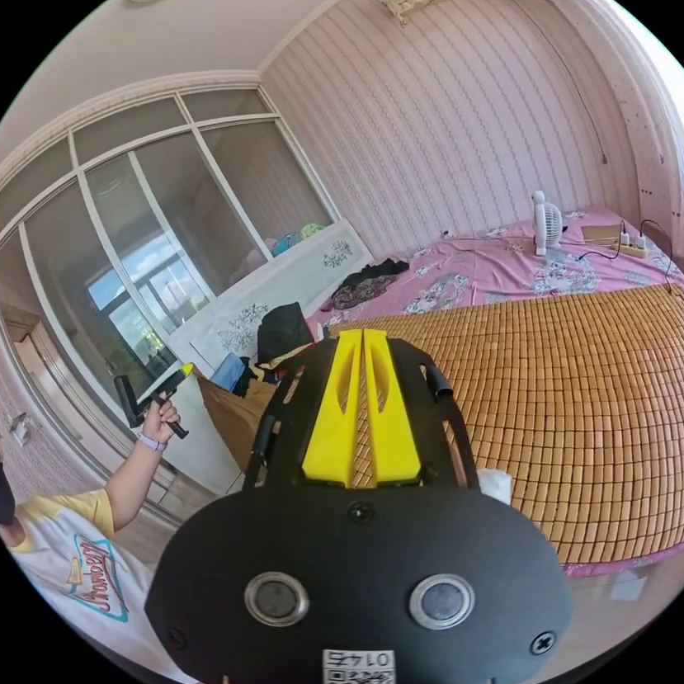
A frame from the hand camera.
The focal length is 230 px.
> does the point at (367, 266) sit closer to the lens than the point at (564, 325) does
No.
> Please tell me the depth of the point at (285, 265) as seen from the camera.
About 1.65 m.
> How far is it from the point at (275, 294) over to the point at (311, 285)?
About 0.31 m.
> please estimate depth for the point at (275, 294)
About 1.62 m.
